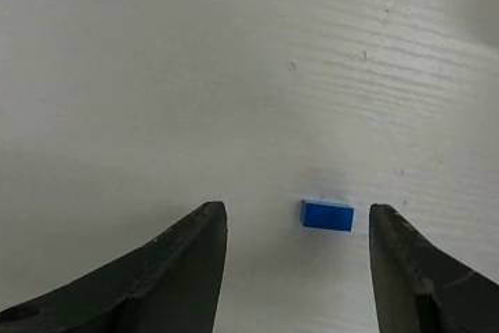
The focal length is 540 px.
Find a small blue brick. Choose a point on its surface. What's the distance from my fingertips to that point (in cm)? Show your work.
Where the fingertips would meet: at (304, 214), depth ≈ 14.9 cm
Small blue brick: at (317, 216), depth ≈ 17.3 cm
Ahead = object depth - fingertip depth = 17.3 - 14.9 = 2.4 cm
Right of the fingertips ≈ 0.3 cm
Down from the fingertips ≈ 0.3 cm
Total distance = √(ahead² + right² + down²) = √(2.4² + 0.3² + 0.3²) = 2.4 cm
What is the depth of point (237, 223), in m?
0.177
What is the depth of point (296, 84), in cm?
17.8
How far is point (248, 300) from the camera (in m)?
0.178
